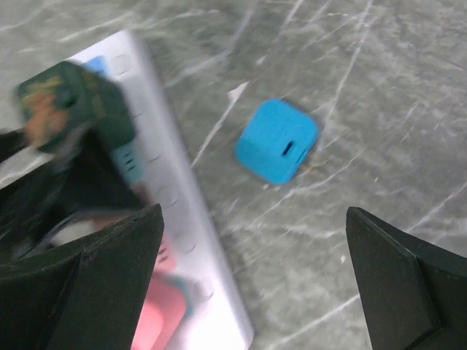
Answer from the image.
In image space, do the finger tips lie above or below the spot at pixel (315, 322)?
above
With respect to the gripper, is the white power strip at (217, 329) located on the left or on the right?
left
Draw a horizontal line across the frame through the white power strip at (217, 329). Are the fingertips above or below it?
above
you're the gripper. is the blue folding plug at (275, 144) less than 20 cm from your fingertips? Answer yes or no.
yes
